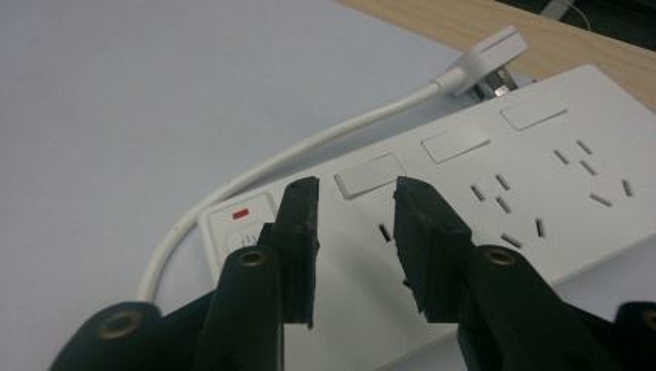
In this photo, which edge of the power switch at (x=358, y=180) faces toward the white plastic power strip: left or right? right
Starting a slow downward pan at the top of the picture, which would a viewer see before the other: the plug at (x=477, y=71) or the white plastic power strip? the plug
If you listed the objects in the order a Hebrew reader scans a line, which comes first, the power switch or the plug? the plug
